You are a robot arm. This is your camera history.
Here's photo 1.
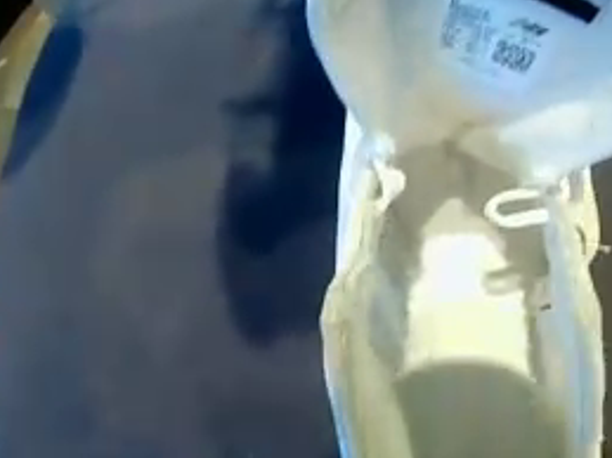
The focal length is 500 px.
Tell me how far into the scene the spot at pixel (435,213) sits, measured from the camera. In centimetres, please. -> 21.1 centimetres, roughly.
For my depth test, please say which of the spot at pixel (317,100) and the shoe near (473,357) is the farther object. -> The spot at pixel (317,100) is deeper.
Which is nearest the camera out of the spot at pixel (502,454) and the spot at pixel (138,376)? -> Closer: the spot at pixel (502,454)
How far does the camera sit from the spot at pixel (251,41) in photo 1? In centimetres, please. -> Depth: 30.4 centimetres.
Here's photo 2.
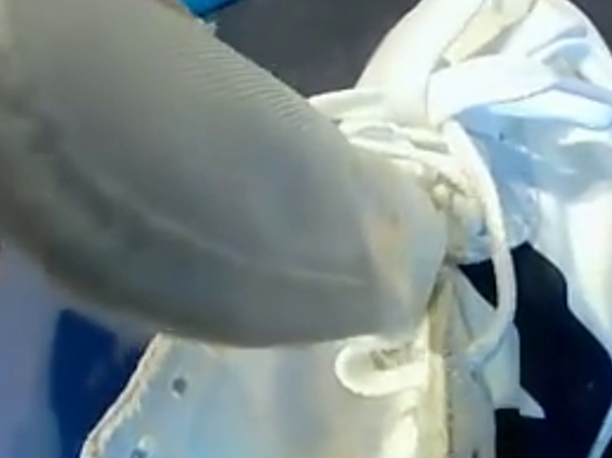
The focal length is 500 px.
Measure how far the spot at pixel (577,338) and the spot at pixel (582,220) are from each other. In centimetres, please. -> Just about 5.5 centimetres.
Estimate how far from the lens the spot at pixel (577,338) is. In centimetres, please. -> About 15.5 centimetres.
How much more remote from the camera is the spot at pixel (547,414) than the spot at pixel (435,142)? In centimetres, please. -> The spot at pixel (547,414) is 3.0 centimetres farther back.
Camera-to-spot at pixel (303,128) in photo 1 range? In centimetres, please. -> The depth is 26.8 centimetres.
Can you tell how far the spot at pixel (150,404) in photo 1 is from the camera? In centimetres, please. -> Depth: 25.3 centimetres.
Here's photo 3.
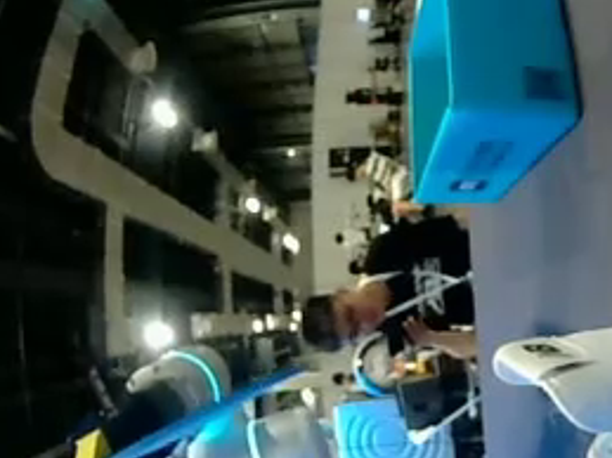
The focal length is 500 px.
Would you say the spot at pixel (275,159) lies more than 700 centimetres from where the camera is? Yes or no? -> Yes
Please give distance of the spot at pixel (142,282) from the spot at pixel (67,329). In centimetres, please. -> Estimated: 161.5 centimetres.
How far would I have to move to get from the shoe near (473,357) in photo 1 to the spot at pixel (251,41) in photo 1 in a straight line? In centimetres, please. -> Estimated: 23.3 centimetres.
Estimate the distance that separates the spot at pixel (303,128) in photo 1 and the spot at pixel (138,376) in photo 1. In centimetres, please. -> They're about 15.8 centimetres apart.
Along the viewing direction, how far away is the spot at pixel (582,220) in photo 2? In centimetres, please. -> That's 12.6 centimetres.
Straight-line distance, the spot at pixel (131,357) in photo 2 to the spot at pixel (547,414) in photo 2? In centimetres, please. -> That's roughly 29.3 centimetres.
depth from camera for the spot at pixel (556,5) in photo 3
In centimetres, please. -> About 49.7 centimetres from the camera.
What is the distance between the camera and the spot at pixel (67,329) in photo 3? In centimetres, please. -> Its depth is about 580.2 centimetres.
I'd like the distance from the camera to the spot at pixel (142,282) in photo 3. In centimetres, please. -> Around 723.3 centimetres.
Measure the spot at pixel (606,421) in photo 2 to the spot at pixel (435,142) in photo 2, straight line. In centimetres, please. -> About 11.1 centimetres, straight-line.
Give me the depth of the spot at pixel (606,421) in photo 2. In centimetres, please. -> About 13.7 centimetres.
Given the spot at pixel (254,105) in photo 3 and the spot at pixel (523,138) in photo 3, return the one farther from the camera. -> The spot at pixel (254,105) in photo 3.
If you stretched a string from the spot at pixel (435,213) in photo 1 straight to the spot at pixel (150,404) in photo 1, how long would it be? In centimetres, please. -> The distance is about 17.9 centimetres.
